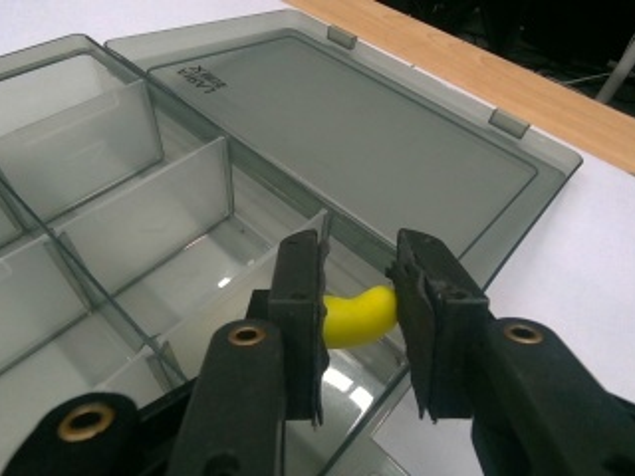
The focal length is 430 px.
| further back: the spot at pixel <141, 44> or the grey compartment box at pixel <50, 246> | The spot at pixel <141, 44>. |
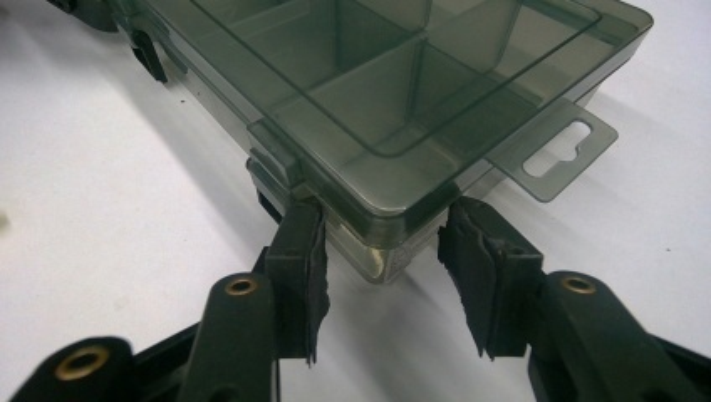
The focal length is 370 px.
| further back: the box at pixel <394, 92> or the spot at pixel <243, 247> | The spot at pixel <243, 247>. |
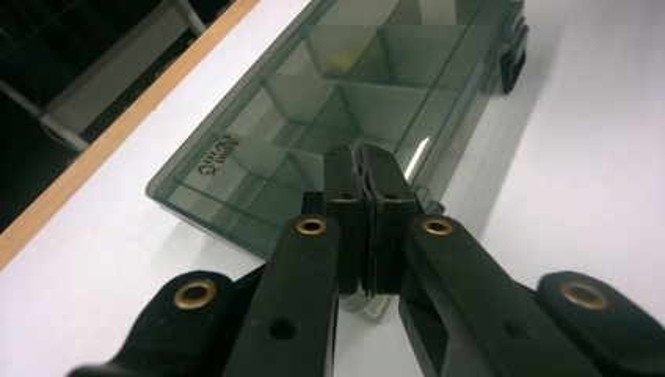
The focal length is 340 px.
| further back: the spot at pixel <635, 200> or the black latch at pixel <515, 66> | The black latch at pixel <515, 66>. |
